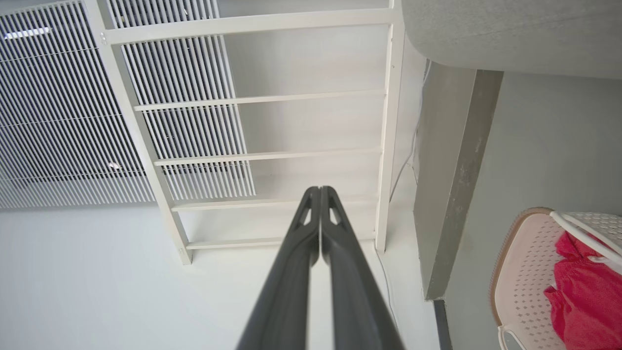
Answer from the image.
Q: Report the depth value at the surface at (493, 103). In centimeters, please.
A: 57.4 centimeters.
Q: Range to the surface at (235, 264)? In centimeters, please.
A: 98.9 centimeters.
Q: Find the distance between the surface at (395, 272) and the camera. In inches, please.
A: 39.2 inches.
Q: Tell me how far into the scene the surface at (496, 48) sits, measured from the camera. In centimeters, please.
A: 21.9 centimeters.
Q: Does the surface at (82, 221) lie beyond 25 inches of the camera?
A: Yep.
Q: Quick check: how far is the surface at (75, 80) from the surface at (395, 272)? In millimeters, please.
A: 1360 millimeters.
